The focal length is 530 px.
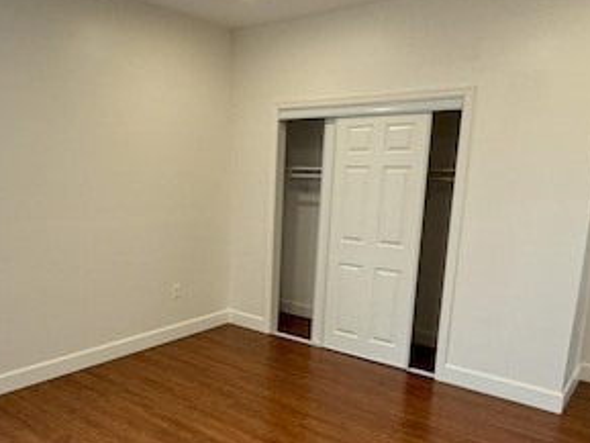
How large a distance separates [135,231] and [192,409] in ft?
5.10

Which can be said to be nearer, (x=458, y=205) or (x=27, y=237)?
(x=27, y=237)

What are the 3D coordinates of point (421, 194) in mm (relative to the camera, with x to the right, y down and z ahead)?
(872, -159, 4110)

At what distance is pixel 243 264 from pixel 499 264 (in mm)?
2203

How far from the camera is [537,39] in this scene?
141 inches

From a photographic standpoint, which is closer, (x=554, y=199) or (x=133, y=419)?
(x=133, y=419)

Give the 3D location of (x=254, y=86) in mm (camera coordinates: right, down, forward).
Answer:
(-412, -1148, 4790)

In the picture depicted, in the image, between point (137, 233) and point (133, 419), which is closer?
point (133, 419)

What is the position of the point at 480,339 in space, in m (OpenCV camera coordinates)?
(1.23, 0.85, 3.82)

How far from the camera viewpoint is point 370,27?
417cm

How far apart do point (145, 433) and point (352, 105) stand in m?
2.86

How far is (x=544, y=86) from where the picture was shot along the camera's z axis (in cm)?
358

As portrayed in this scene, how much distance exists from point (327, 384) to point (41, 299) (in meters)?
2.11

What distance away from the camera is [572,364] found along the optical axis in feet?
12.7

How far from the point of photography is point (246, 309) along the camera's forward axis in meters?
5.00

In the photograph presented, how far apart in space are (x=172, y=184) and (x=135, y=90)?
31.7 inches

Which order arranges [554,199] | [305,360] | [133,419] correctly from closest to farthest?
[133,419] < [554,199] < [305,360]

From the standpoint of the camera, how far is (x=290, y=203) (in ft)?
18.0

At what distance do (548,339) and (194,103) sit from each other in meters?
3.16

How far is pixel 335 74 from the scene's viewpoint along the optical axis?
14.3ft

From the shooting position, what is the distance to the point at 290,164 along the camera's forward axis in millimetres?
5411

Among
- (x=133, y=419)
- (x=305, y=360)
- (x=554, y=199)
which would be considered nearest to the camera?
(x=133, y=419)

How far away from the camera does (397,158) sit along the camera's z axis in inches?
165
